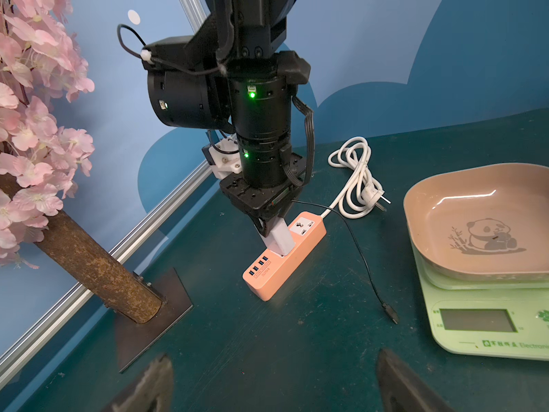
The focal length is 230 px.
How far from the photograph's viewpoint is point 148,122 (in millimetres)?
543

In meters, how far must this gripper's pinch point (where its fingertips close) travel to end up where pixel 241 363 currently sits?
0.233

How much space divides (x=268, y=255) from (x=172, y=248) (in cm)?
28.5

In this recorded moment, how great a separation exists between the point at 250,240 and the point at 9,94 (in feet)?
1.142

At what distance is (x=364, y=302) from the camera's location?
0.917 feet

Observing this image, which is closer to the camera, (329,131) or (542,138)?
(542,138)

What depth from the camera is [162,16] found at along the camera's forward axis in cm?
56.4

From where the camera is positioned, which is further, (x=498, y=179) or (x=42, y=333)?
(x=42, y=333)

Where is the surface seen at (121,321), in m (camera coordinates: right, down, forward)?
(-0.285, 0.202, 0.412)

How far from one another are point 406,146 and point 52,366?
78.1cm

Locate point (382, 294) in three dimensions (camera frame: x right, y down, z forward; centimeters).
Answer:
(13.3, 10.3, 27.9)

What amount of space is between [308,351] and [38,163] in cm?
37.2

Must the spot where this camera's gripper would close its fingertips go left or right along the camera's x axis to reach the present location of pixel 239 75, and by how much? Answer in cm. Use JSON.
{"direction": "left", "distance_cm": 2.6}

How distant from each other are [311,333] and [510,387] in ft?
0.588

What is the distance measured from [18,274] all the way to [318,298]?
49.9cm

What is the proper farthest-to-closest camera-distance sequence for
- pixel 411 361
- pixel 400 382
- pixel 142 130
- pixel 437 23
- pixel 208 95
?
pixel 142 130
pixel 437 23
pixel 411 361
pixel 208 95
pixel 400 382

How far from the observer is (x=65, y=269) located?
1.031 ft

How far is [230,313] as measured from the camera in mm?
340

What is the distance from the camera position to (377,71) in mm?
511

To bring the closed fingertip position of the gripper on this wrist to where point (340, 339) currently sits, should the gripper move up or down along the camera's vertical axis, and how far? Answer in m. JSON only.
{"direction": "down", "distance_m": 0.088}

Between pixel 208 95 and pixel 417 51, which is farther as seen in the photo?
pixel 417 51

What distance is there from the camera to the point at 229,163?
299 mm

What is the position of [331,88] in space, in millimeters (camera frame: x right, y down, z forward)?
(138, -261, 577)

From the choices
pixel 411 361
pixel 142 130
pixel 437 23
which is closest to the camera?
pixel 411 361

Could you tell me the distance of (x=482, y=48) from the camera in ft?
1.364

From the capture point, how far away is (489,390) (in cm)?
18.8

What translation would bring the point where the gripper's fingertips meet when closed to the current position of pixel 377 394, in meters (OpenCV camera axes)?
(0.101, 0.113, 0.121)
